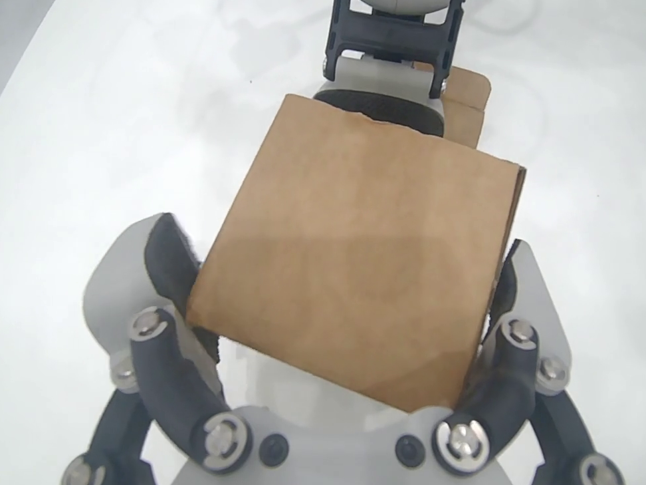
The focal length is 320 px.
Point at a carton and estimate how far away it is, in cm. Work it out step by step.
Pixel: (367, 243)
Endpoints: (251, 165), (501, 267)
Size in pixels = √((501 − 251)² + (267 − 165)²) = 270 px
True size ≈ 8.2 cm
Depth = focal length × true size ÷ size in pixels = 320 × 8.2 ÷ 270 = 9.7 cm
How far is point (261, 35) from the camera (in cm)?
21.4
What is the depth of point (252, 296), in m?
0.088
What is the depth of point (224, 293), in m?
0.089
